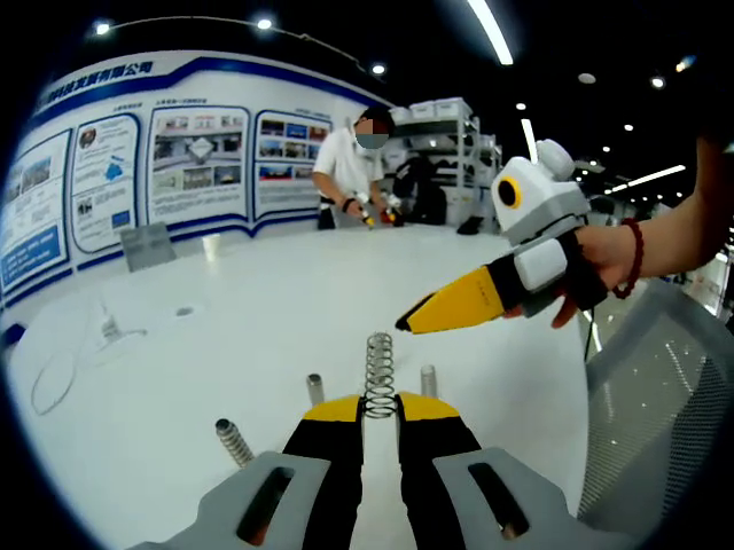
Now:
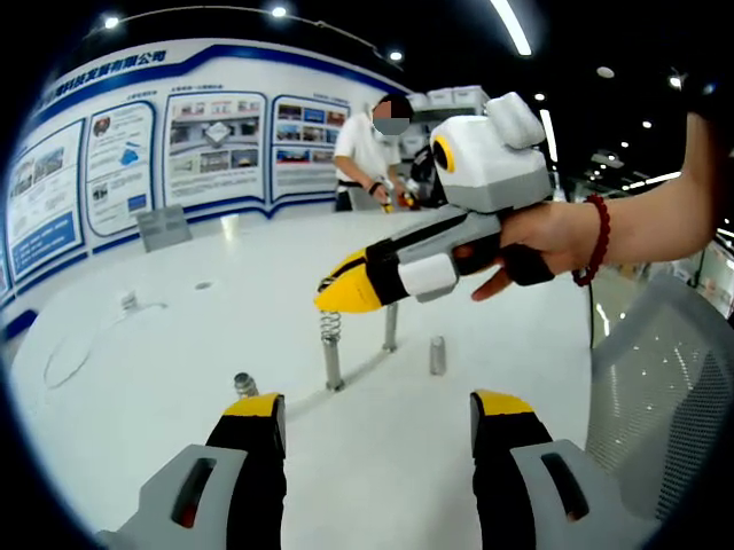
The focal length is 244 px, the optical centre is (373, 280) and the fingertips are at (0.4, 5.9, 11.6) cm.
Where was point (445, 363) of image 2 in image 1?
[437, 391]
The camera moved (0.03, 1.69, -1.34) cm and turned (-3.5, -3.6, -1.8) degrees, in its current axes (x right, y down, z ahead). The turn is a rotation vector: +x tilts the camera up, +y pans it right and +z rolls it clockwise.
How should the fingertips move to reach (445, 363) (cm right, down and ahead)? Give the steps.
In image 1: (437, 391)
Lens distortion: too large to triangulate
Depth ≈ 24.3 cm
Right of the camera ≈ 7.8 cm
Down from the camera ≈ 8.9 cm
From the fingertips = (right, down, depth) − fingertips = (7.8, 8.9, 24.3) − (0.4, 5.9, 11.6) = (7.4, 3.0, 12.7) cm
Would the fingertips close on that exact spot? no
